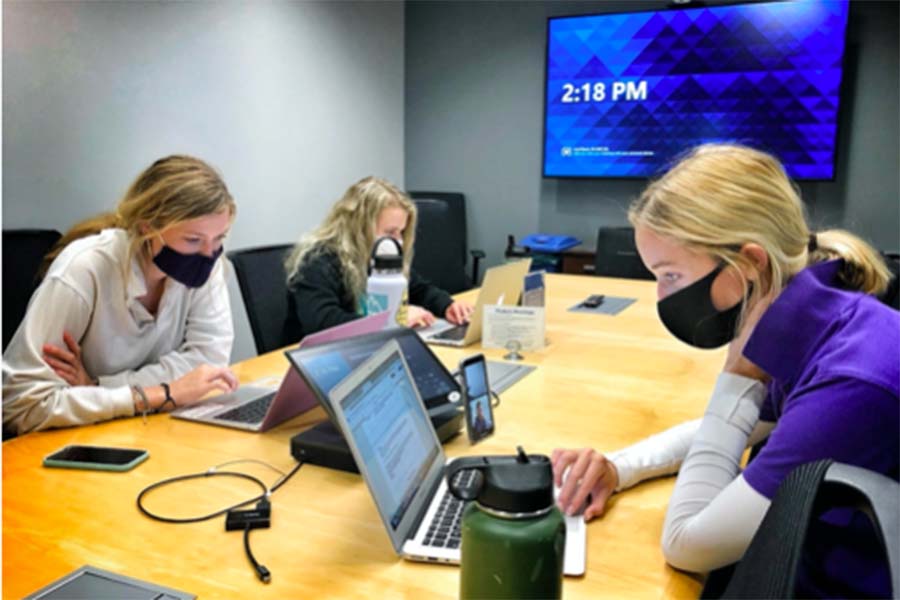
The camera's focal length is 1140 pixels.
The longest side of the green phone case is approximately 14 cm.
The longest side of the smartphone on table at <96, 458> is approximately 14 cm.
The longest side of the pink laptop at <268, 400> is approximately 35 cm.
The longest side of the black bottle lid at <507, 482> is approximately 9 cm.
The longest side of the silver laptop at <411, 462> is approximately 34 cm.
